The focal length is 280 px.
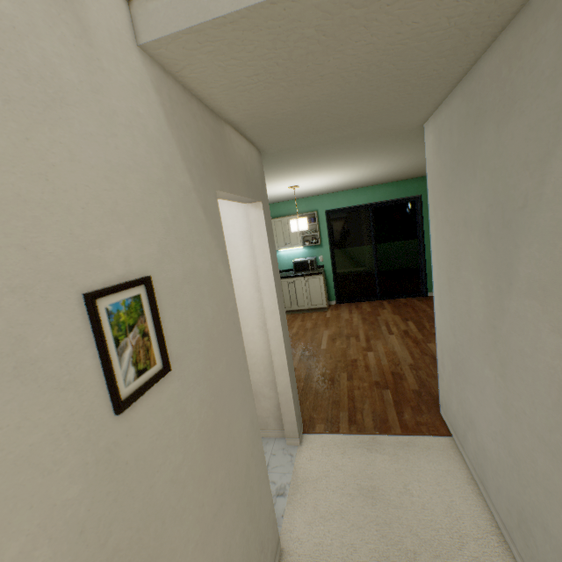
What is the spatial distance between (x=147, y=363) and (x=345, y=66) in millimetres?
1368

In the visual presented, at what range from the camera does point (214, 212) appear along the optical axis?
130 cm

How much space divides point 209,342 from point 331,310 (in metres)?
5.25

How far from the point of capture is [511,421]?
4.50 ft

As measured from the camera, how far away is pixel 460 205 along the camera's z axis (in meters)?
1.68

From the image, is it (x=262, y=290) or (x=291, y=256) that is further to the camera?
(x=291, y=256)

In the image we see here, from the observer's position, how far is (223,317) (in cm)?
128

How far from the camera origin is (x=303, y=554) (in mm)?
1647

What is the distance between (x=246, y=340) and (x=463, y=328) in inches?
64.8

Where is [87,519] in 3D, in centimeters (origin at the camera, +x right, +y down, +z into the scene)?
(-40, 49, 57)

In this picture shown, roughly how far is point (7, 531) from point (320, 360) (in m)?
3.73

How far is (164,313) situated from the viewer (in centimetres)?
88

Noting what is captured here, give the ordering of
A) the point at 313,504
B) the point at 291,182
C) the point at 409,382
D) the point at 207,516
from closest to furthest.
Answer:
1. the point at 207,516
2. the point at 313,504
3. the point at 409,382
4. the point at 291,182

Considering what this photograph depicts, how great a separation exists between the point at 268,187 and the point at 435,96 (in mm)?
2650

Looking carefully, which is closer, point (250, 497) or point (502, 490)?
point (250, 497)

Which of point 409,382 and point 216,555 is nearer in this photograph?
point 216,555

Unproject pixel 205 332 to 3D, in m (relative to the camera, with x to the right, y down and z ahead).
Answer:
(-0.30, 0.20, 1.11)

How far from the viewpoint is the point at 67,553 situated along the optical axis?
20.9 inches

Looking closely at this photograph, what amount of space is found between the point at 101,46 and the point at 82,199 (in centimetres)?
45

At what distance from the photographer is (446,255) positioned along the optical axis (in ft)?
6.58

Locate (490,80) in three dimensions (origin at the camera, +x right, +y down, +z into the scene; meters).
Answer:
(0.92, -0.88, 1.23)

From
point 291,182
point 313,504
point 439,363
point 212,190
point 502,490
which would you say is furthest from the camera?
point 291,182

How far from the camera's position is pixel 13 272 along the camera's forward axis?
0.49m
